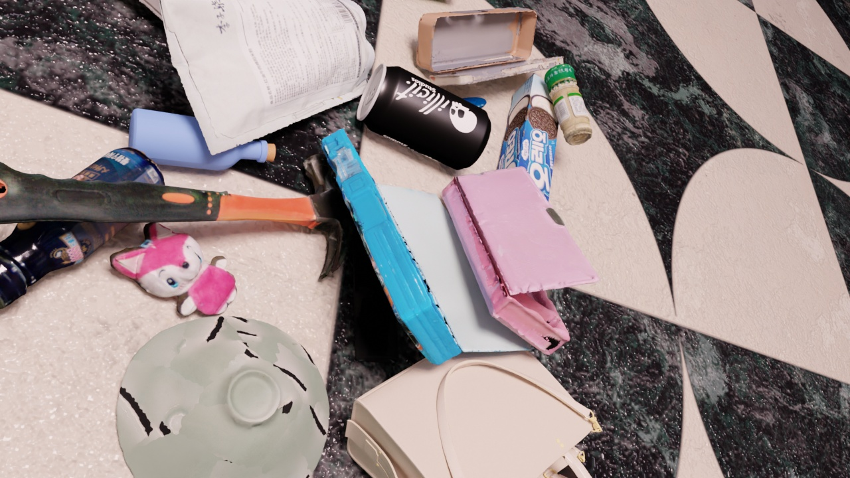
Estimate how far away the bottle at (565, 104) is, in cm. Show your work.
Edges: (555, 65), (582, 143)
Physical size ≈ 11.1 cm
Size in pixels = sqrt((582 - 555)^2 + (143 - 65)^2) = 83 px
Focal length ≈ 610 px
Distance from the camera = focal length * physical size / size in pixels = 610 * 11.1 / 83 = 81.6 cm
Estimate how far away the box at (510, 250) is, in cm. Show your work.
Edges: (461, 176), (567, 342)
Physical size ≈ 20.1 cm
Size in pixels = sqrt((567 - 461)^2 + (342 - 176)^2) = 197 px
Distance from the camera = focal length * physical size / size in pixels = 610 * 20.1 / 197 = 62.2 cm
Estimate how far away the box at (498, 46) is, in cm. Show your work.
Edges: (418, 68), (562, 57)
Physical size ≈ 20.0 cm
Size in pixels = sqrt((562 - 418)^2 + (68 - 57)^2) = 144 px
Distance from the camera = focal length * physical size / size in pixels = 610 * 20.0 / 144 = 84.7 cm
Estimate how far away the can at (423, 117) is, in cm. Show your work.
Edges: (365, 88), (485, 147)
Physical size ≈ 15.8 cm
Size in pixels = sqrt((485 - 365)^2 + (147 - 88)^2) = 134 px
Distance from the camera = focal length * physical size / size in pixels = 610 * 15.8 / 134 = 71.9 cm
